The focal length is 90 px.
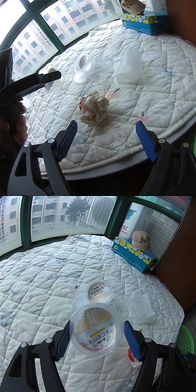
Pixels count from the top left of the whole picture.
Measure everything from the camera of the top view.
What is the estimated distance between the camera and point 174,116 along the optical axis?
0.405 ft

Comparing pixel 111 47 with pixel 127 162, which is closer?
pixel 127 162

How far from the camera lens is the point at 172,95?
0.469 ft

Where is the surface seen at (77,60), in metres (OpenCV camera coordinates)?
(-0.101, -0.176, 0.403)

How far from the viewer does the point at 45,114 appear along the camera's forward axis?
30.4 centimetres

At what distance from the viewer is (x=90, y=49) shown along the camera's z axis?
406 millimetres

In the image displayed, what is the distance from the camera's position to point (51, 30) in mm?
479

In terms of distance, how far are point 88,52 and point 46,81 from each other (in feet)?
0.980

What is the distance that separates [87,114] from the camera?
171 millimetres

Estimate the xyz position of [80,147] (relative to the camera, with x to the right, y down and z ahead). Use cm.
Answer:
(-4.0, 10.7, 18.2)

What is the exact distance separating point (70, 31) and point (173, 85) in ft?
2.395

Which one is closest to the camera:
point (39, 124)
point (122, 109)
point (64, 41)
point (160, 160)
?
point (160, 160)

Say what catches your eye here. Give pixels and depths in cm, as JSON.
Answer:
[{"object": "crumpled tissue", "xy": [95, 109], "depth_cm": 17.0}]

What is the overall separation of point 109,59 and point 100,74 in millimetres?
65

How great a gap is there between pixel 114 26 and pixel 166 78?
0.506 m

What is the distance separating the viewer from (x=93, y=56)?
34.8 centimetres

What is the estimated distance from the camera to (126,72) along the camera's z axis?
0.196 m

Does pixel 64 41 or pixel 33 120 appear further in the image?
pixel 64 41
